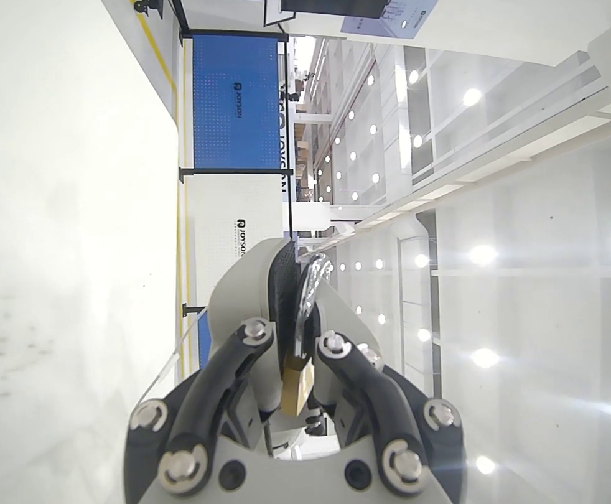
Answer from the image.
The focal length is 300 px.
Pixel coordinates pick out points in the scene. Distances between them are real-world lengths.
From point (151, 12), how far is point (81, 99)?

2.64 metres

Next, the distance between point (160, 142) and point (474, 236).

5.27 metres

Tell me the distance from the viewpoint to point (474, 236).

4.85 metres

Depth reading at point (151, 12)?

2.17 metres

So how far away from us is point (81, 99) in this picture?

0.29 metres

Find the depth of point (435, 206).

5.55 metres

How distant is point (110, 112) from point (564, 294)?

4.97 metres

